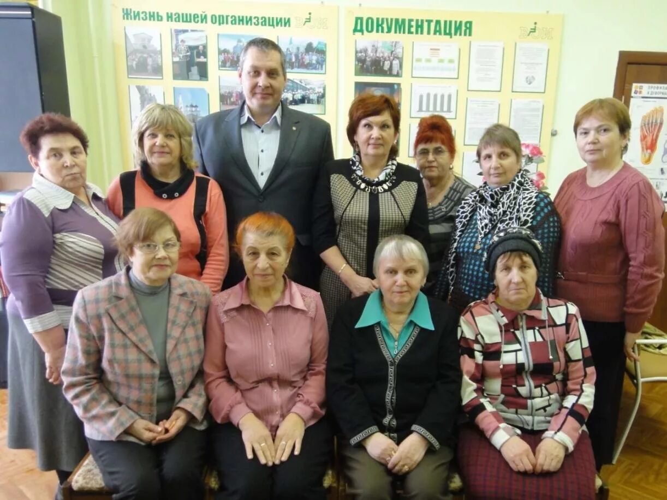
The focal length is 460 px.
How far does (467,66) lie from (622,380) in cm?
250

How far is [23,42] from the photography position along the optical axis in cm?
267

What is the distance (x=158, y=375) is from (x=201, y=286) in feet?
1.12

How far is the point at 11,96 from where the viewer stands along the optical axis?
107 inches

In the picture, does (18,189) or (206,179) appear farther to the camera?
(18,189)

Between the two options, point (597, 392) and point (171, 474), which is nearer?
point (171, 474)

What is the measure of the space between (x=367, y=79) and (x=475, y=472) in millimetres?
2858

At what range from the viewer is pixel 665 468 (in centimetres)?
240

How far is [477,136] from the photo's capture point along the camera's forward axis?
367cm

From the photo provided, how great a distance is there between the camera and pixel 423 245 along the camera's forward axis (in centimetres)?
199

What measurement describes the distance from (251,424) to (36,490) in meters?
1.32

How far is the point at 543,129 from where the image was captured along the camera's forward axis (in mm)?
3666

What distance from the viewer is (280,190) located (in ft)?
6.74

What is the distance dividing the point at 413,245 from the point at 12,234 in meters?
1.42

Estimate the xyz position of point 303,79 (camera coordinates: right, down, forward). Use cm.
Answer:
(-23, -130, 349)

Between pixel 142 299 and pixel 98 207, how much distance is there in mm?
491

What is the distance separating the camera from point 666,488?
7.32 feet

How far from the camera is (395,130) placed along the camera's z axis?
6.46 ft

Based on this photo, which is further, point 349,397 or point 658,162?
point 658,162

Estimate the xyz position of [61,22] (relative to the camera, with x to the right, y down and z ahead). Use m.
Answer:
(-1.79, -1.50, 3.01)

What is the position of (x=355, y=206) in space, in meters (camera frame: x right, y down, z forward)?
(0.09, -0.19, 1.94)

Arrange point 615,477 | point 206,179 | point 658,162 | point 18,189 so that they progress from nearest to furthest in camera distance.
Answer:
point 206,179 → point 615,477 → point 18,189 → point 658,162

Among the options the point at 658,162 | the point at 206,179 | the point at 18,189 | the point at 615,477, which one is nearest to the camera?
the point at 206,179
